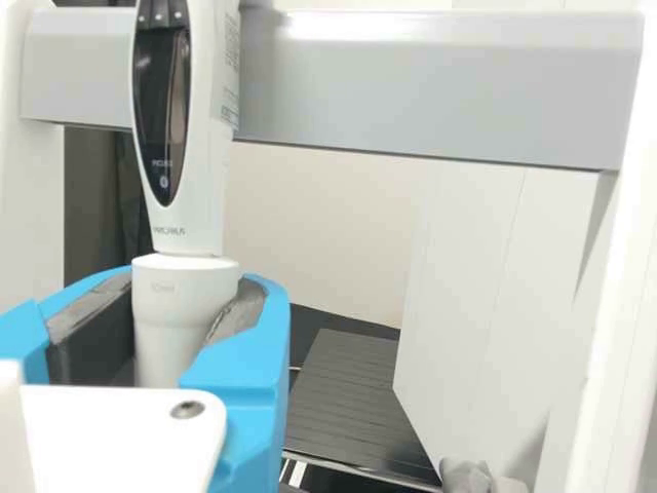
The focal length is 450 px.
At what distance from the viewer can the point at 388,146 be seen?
16.7 centimetres

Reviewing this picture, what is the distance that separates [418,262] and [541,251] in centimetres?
20.0

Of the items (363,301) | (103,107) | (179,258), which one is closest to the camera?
(179,258)

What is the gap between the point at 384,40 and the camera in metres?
0.160

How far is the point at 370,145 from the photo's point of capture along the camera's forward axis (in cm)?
16.9

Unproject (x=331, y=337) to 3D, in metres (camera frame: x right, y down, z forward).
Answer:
(-0.003, 0.142, 0.694)

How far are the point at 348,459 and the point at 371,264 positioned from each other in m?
0.630

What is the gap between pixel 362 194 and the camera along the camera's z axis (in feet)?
3.362

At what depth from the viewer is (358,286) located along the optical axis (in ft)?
3.571

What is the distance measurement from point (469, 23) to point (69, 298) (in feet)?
0.481

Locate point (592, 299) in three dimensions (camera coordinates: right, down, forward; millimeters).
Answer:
(87, 18, 151)

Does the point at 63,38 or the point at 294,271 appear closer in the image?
the point at 63,38

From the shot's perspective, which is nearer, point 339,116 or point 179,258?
point 179,258

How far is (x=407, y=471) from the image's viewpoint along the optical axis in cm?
44.8

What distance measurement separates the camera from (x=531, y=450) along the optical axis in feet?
0.825

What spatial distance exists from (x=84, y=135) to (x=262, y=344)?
115.8 cm

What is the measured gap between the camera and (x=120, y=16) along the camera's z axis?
19.1cm

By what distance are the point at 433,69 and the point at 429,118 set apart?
1.6 centimetres

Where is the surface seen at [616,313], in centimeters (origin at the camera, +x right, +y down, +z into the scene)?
(8.9, 2.1, 14.2)

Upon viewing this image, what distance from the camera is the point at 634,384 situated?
0.142m

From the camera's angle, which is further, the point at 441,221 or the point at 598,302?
the point at 441,221

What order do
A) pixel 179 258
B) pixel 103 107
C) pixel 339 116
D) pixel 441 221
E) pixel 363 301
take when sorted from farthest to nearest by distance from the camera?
pixel 363 301, pixel 441 221, pixel 103 107, pixel 339 116, pixel 179 258

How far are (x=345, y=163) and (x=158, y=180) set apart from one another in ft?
3.047
